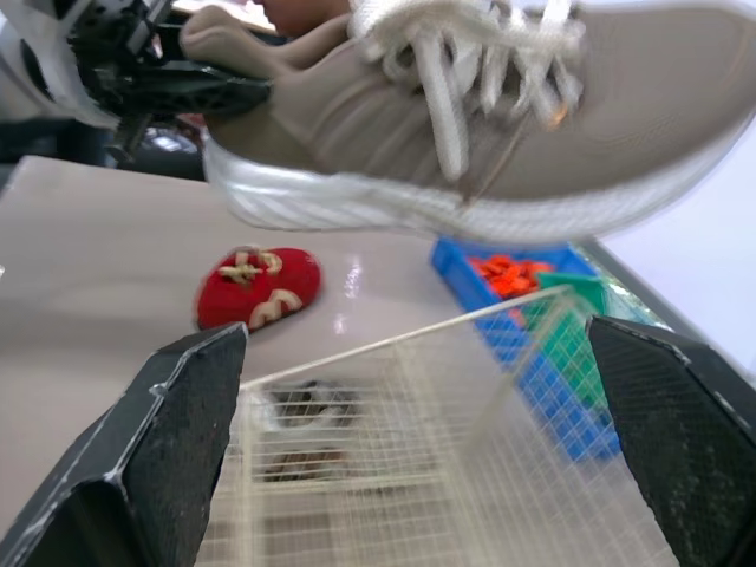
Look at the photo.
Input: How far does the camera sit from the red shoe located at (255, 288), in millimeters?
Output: 437 millimeters
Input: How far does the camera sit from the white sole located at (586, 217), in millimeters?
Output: 188 millimeters
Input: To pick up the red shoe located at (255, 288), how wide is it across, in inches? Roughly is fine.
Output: 3 inches
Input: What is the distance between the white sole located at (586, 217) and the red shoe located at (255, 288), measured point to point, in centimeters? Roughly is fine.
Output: 32 centimeters
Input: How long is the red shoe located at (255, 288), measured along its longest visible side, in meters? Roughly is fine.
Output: 0.12 meters
